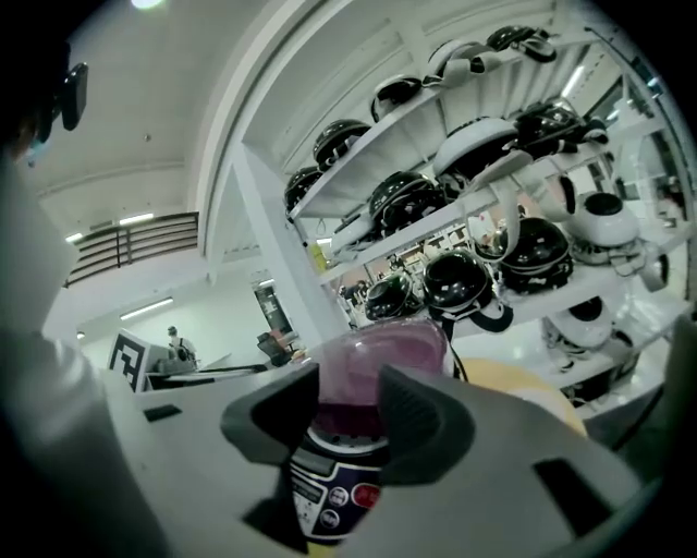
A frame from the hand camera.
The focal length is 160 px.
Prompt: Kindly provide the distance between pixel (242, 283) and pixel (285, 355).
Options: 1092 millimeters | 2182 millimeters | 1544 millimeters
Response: 2182 millimeters

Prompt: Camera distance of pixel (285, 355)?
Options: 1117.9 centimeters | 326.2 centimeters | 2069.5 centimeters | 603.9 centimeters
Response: 326.2 centimeters

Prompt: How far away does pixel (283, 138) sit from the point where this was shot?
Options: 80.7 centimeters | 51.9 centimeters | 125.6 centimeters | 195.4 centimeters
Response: 125.6 centimeters

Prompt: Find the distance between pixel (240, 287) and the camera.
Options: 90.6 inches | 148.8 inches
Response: 148.8 inches

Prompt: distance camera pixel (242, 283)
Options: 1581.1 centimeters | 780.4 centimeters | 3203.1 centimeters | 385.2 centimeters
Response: 385.2 centimeters

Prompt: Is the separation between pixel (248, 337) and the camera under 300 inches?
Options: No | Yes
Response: Yes

